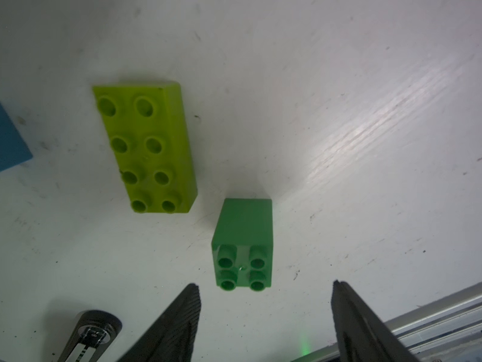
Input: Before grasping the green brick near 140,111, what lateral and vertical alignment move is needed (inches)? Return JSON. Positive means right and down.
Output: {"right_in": -2.2, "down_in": -2.8}
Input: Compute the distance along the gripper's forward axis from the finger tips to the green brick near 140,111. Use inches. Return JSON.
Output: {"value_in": 1.2}
